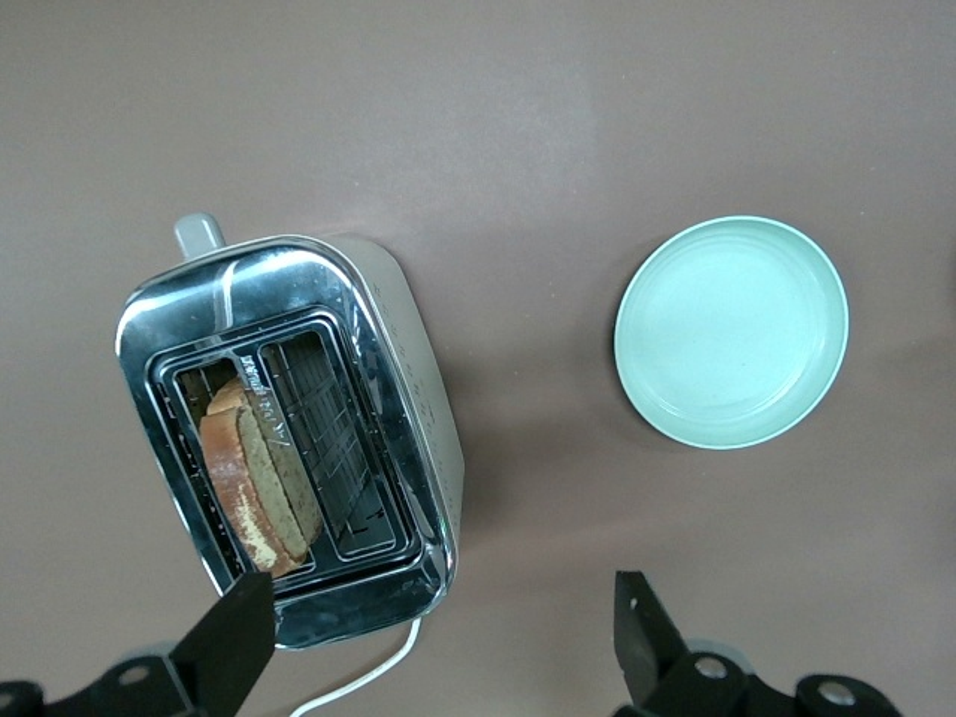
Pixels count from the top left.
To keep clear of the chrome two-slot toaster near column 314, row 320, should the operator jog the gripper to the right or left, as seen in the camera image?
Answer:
Right
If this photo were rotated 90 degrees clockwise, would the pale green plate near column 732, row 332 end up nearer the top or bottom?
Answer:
Bottom
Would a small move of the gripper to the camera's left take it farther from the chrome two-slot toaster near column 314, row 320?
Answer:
No
